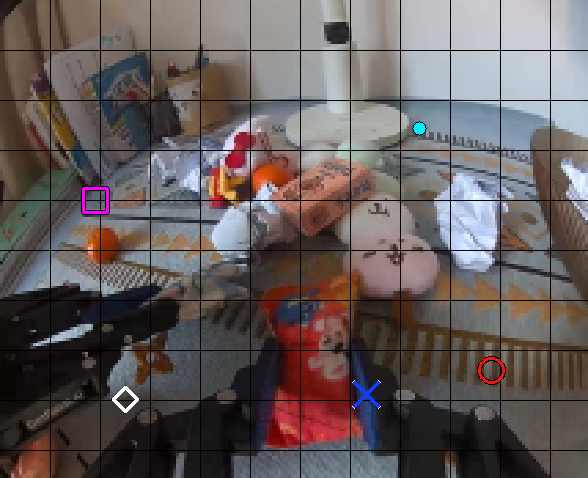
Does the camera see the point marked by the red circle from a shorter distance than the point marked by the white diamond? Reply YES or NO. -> YES
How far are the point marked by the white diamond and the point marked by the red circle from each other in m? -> 0.225
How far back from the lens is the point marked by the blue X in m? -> 0.075
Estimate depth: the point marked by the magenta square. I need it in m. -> 0.369
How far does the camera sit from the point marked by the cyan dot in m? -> 0.308
